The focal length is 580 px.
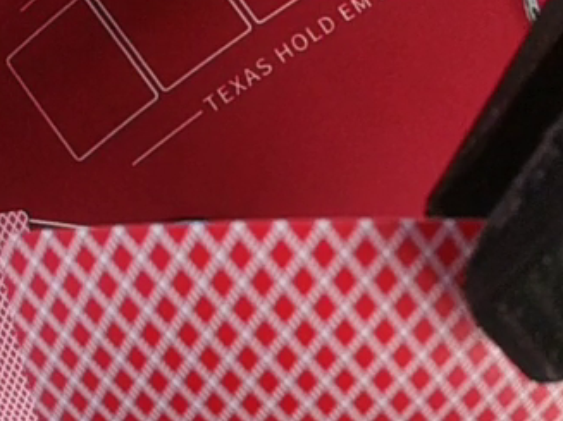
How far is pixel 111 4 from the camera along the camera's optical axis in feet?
0.595

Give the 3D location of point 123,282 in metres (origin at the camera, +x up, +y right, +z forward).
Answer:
(-0.007, -0.016, 0.058)

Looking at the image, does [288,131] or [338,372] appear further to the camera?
[288,131]

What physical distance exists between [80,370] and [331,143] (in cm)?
14.1

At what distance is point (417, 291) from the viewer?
5.7 centimetres

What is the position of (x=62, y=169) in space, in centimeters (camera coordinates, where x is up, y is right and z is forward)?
(1.5, -7.4, 18.9)

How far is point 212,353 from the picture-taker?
0.059 metres

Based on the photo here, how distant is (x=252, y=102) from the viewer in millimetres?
187

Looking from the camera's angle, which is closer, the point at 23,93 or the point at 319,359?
the point at 319,359

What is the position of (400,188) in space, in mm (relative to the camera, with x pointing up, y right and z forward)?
(8, 40, 193)

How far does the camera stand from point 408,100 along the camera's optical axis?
0.618 ft

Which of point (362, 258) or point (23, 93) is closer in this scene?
point (362, 258)

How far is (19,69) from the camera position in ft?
0.602

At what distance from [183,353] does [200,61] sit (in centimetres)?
14.2

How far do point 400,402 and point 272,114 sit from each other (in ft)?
0.459

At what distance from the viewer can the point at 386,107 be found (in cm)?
18.8

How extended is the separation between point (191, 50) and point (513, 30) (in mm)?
109

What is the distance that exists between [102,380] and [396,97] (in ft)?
0.496

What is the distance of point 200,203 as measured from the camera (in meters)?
0.192

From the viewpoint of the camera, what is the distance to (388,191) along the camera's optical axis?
0.193 metres

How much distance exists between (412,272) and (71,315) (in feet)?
0.118
